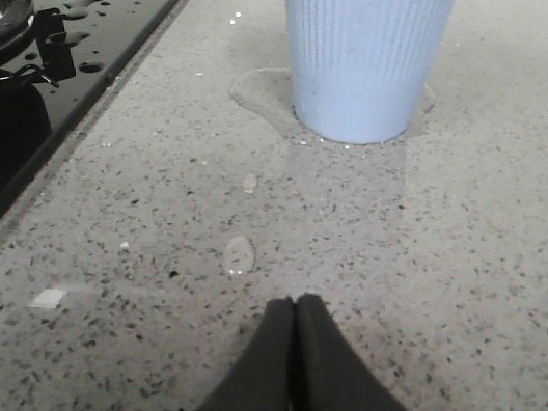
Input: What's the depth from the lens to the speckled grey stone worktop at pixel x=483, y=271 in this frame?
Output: approximately 18.4 cm
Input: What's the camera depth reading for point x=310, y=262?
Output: approximately 18.4 cm
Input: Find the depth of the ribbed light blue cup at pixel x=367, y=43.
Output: approximately 19.2 cm
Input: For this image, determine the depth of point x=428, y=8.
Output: approximately 18.5 cm
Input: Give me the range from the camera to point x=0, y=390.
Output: approximately 14.2 cm
